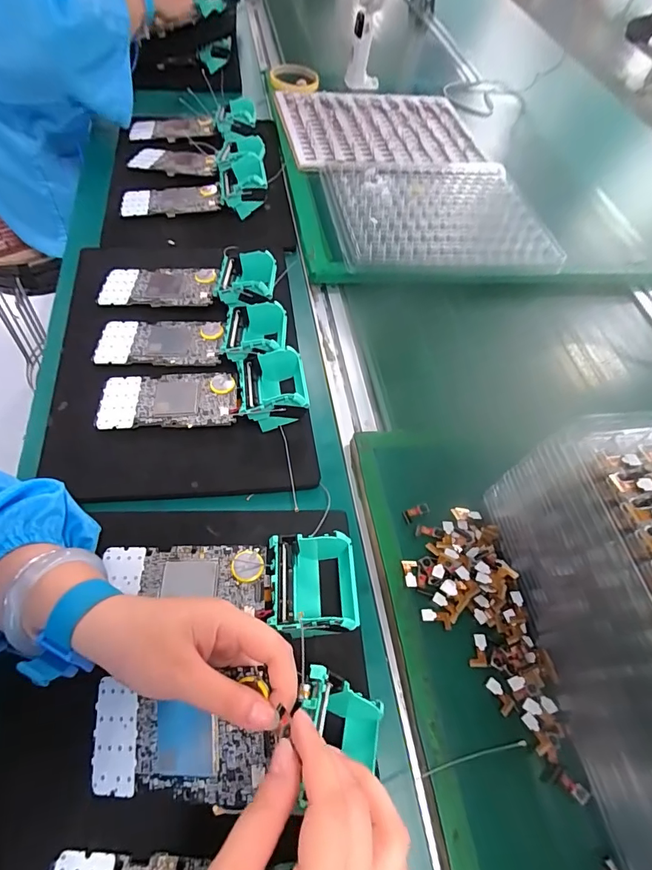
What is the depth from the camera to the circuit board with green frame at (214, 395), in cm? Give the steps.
Edges: (94, 421), (306, 384)
Real size across the line of sight ≈ 20.0 cm
Size in pixels = √((306 − 94)² + (421 − 384)²) = 215 px
Focal length ≈ 420 px
Distance = focal length × real size / size in pixels = 420 × 20.0 / 215 = 39.1 cm
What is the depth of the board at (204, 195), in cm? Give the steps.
Edges: (121, 215), (266, 172)
Real size across the line of sight ≈ 19.9 cm
Size in pixels = √((266 − 121)² + (215 − 172)²) = 151 px
Distance = focal length × real size / size in pixels = 420 × 19.9 / 151 = 55.4 cm
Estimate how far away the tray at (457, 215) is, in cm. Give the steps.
Edges: (333, 226), (552, 234)
Real size across the line of sight ≈ 30.0 cm
Size in pixels = √((552 − 333)² + (234 − 226)²) = 219 px
Distance = focal length × real size / size in pixels = 420 × 30.0 / 219 = 57.5 cm
